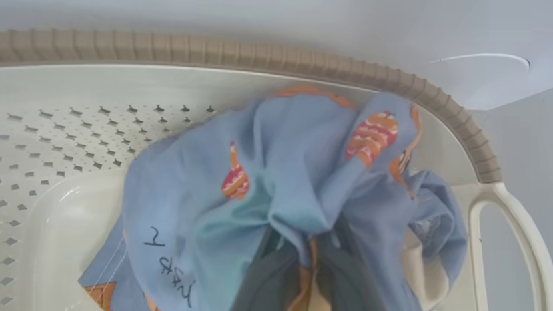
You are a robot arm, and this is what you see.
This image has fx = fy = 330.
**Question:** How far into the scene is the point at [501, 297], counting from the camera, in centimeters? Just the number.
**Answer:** 32.0

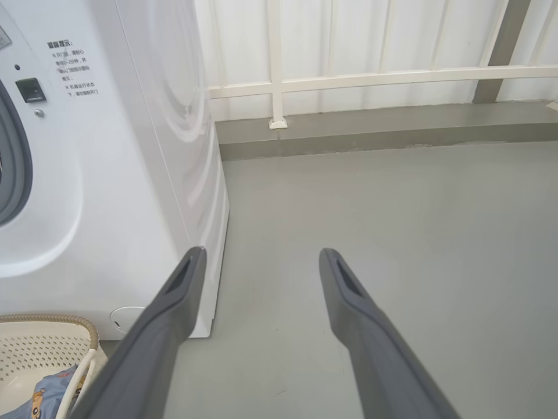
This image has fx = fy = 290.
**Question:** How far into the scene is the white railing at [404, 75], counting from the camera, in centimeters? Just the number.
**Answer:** 104.7

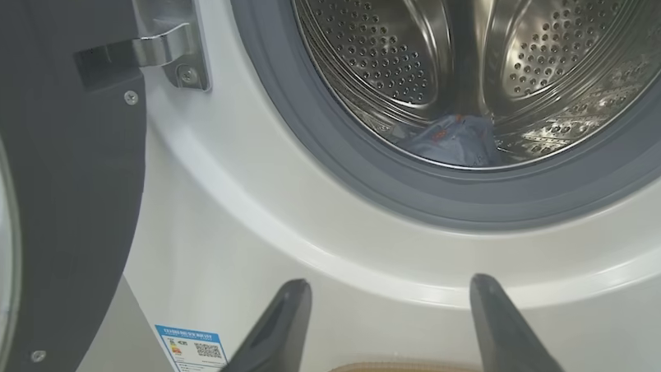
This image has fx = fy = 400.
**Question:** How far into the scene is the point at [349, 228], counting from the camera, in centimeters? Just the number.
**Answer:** 33.8

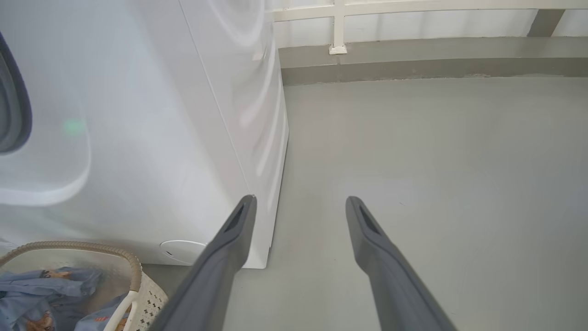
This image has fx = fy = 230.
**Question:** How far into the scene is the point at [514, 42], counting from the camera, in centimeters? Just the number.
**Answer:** 84.9

